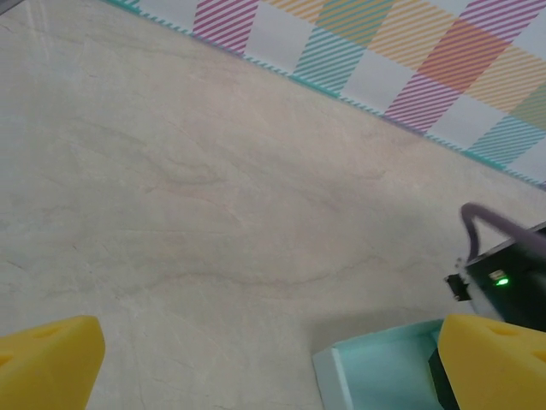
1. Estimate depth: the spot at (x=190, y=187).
Close to 36.2 cm.
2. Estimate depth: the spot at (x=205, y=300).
Close to 30.2 cm.
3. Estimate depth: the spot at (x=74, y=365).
Close to 8.0 cm.
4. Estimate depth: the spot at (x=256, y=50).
Close to 54.1 cm.
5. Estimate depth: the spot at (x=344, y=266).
Close to 37.4 cm.
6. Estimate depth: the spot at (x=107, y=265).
Close to 29.0 cm.
